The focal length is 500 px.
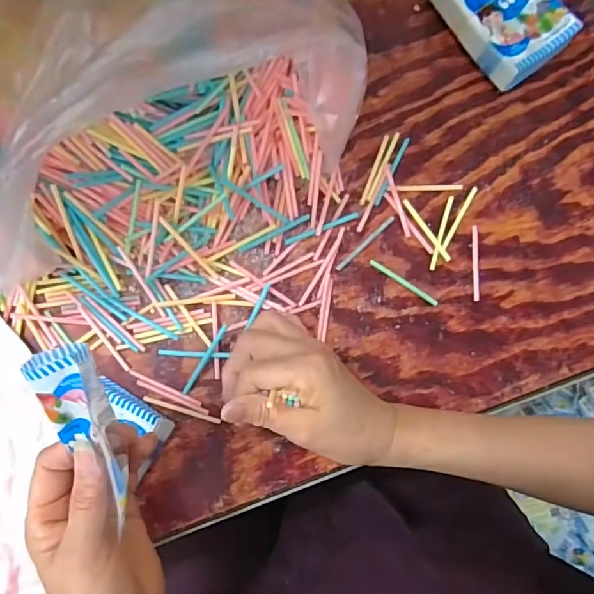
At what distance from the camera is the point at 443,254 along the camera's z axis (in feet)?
1.354

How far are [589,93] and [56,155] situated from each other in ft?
1.415

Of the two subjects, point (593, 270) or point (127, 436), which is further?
point (593, 270)

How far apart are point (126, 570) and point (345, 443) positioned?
0.151 metres

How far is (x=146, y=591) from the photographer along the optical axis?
0.888ft

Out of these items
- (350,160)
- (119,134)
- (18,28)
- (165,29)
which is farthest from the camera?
(350,160)

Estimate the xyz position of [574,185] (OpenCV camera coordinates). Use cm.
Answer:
(22.7, -8.8, 43.6)

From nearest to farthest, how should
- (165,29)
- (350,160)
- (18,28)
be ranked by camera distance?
(165,29), (18,28), (350,160)

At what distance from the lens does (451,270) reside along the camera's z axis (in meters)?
0.415

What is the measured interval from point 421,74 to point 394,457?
12.44 inches

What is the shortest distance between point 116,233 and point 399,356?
24.2 cm

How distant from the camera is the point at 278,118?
15.46 inches

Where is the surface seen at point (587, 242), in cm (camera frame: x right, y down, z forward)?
(23.7, -4.2, 42.9)

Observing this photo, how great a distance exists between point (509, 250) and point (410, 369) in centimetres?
12.7

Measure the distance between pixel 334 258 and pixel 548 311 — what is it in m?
0.178

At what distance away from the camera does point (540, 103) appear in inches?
17.52

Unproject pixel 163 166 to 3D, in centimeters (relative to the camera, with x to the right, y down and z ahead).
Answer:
(-10.2, -9.6, 38.4)

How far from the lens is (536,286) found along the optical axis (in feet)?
1.377

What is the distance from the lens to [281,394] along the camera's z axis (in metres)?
0.327

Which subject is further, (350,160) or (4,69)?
(350,160)

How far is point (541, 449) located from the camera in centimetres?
32.9

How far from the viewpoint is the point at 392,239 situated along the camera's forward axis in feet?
1.361

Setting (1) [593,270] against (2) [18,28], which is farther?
(1) [593,270]
